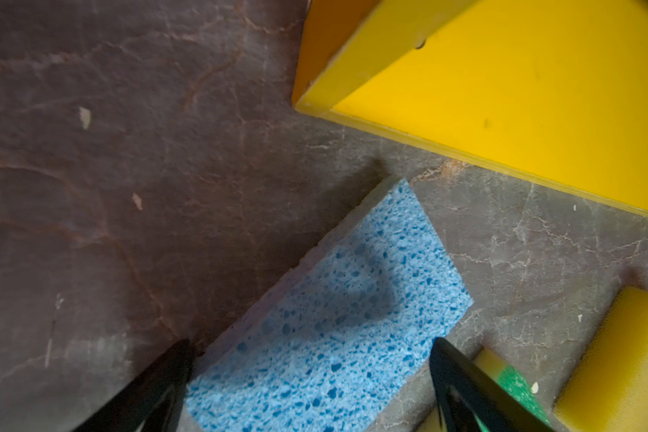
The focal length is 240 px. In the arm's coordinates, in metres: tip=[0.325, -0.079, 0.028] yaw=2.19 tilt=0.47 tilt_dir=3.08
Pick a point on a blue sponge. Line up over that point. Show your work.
Blue sponge: pixel (311, 363)
Going straight down, the gripper lands at: (307, 345)
Gap right in the picture ≈ 0.001 m
Gap up in the picture ≈ -0.008 m
Picture right, in the arm's axes = (cos(yaw), sin(yaw)) = (cos(2.19), sin(2.19)) = (-0.580, 0.814)
Picture up, in the arm's axes = (-sin(yaw), cos(yaw)) = (-0.814, -0.580)
Move = gap right * picture right + gap up * picture up = 0.001 * (-0.580, 0.814) + (-0.008) * (-0.814, -0.580) = (0.006, 0.005) m
Target = tip + move = (0.325, -0.079) + (0.006, 0.005) = (0.331, -0.074) m
Distance to move = sqrt(0.006^2 + 0.005^2) = 0.008 m
Lined up before moving (within 0.02 m)? 0.008 < 0.02, so yes
